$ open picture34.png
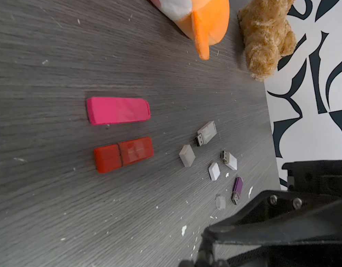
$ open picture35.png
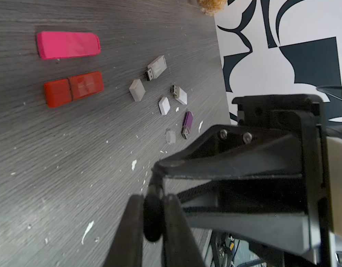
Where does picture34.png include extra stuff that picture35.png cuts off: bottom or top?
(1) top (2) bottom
1
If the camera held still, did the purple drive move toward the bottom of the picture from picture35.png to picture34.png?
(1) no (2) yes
2
